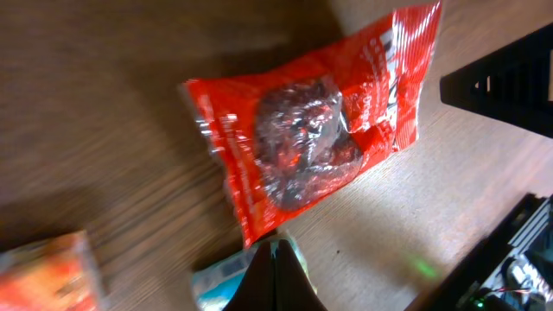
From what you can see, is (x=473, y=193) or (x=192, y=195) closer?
(x=192, y=195)

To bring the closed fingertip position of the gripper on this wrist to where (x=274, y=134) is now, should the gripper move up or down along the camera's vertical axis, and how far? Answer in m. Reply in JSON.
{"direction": "up", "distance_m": 0.046}

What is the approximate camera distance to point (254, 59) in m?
0.172

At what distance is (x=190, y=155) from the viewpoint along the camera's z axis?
0.169m

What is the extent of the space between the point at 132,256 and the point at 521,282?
50.7cm

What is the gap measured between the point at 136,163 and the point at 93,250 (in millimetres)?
55

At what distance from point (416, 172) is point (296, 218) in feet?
0.461

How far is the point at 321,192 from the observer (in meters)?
0.191

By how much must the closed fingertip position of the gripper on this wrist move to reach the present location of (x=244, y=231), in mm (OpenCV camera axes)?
(-19, 12, 75)

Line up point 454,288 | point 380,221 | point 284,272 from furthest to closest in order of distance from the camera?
point 454,288 > point 380,221 > point 284,272

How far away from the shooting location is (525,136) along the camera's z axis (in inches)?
14.62

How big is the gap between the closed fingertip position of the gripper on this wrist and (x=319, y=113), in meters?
0.093

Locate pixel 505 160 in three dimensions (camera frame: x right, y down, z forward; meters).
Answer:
(0.297, 0.005, 0.361)

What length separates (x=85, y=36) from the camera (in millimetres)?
131

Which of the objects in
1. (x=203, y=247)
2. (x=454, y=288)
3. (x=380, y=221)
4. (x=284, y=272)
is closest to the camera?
(x=284, y=272)

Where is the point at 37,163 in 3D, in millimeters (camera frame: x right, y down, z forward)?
(-116, 4, 135)

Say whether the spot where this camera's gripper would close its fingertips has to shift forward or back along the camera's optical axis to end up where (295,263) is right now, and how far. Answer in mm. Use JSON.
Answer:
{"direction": "back", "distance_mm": 20}

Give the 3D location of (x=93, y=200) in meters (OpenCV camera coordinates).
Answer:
(-0.099, 0.024, 0.151)

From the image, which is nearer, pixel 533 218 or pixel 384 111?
pixel 384 111

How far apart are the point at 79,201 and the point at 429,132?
0.284m

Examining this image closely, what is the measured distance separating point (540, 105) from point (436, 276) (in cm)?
29.8

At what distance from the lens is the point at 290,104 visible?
0.154 meters

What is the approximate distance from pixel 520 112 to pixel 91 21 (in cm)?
20.9

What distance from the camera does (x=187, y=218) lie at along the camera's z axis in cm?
17.8

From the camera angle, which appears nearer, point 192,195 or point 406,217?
point 192,195

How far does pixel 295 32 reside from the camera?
0.180 metres

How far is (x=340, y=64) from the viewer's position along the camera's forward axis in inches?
6.82
